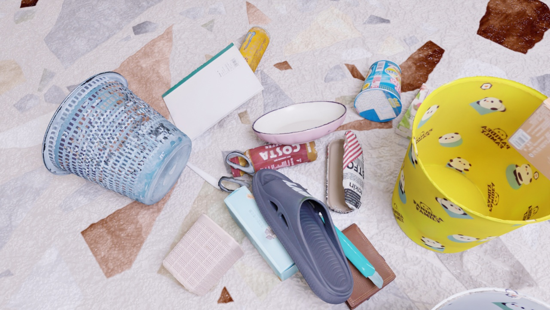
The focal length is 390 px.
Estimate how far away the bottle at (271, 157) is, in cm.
79.9
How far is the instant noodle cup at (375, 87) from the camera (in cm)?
84.9
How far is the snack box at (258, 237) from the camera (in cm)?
71.9
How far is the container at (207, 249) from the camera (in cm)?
69.9
